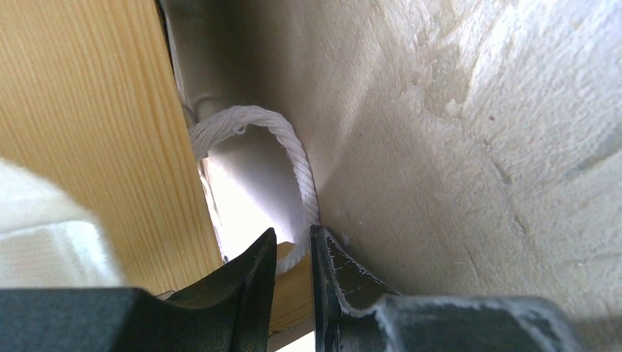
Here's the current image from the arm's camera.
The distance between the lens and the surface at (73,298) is 1.3 in.
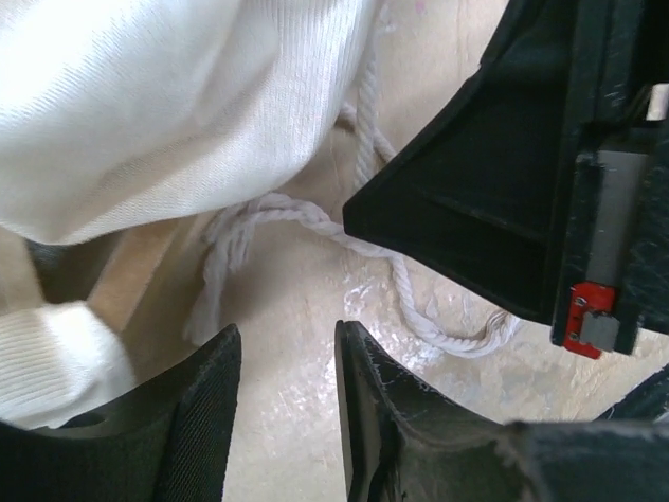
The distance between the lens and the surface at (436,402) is 3.3 in.
